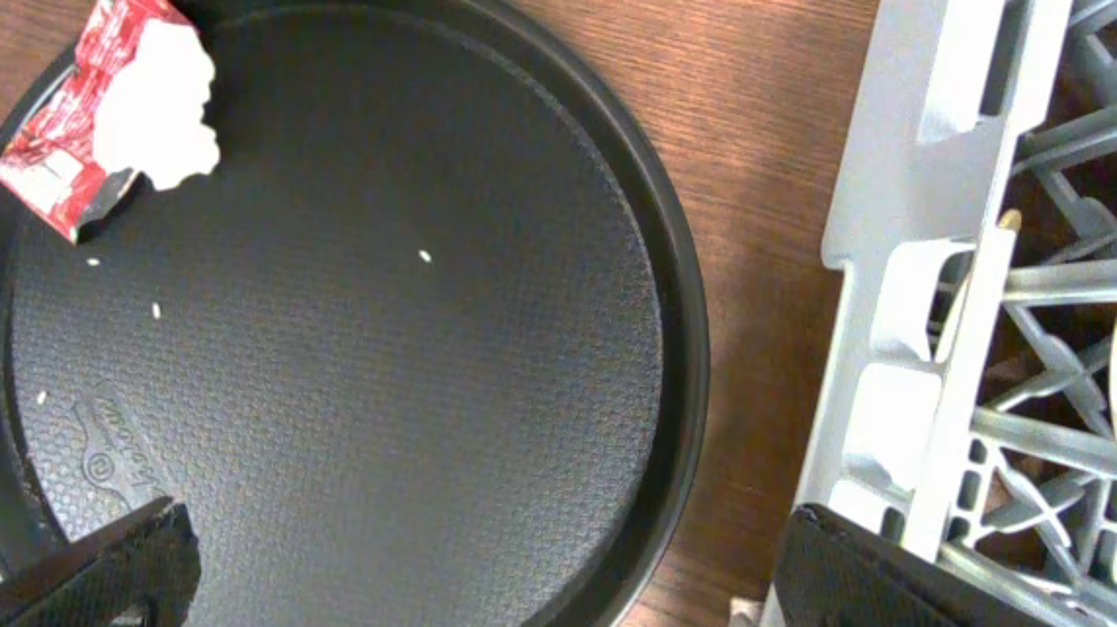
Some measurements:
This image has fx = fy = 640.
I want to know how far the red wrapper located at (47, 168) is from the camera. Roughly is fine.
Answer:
30 cm
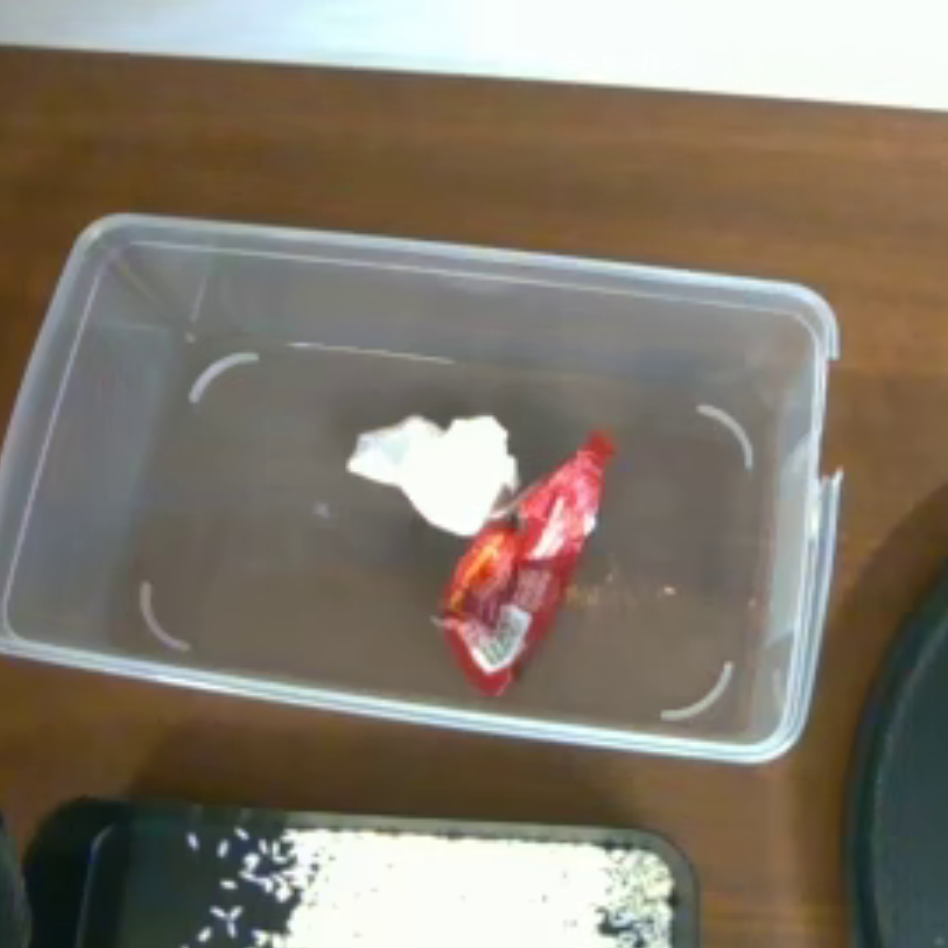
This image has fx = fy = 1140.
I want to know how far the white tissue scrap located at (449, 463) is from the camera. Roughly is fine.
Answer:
50 cm
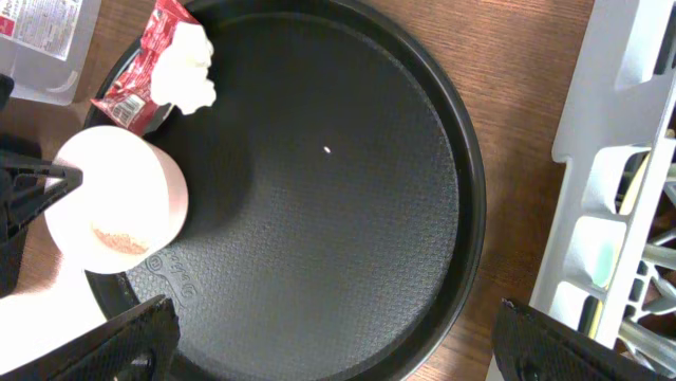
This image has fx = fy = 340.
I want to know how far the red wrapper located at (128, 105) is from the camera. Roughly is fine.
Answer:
30 cm
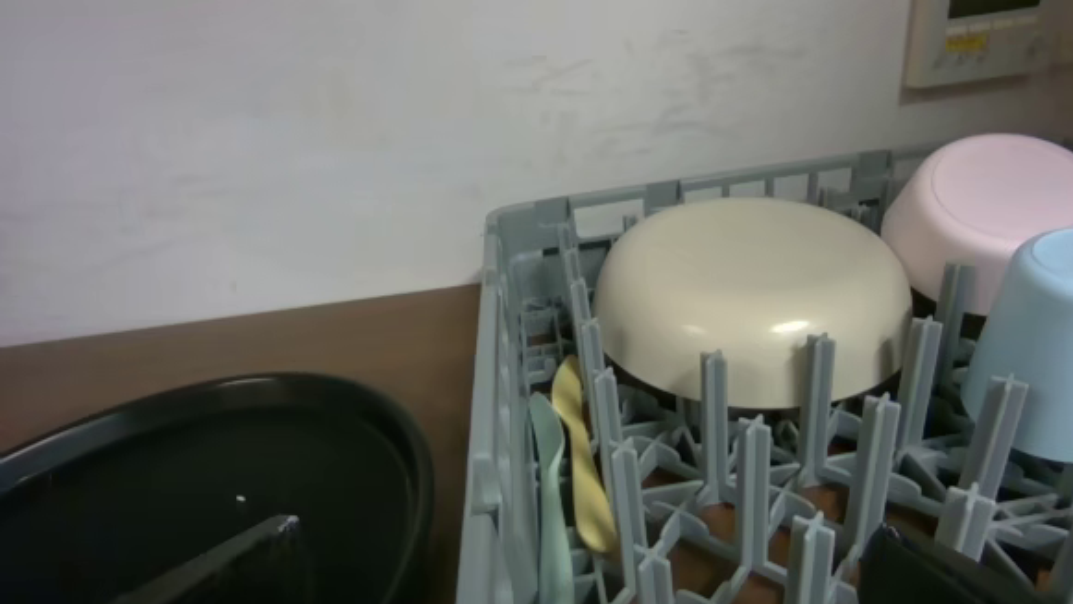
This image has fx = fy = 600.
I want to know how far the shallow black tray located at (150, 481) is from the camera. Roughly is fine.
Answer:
40 cm
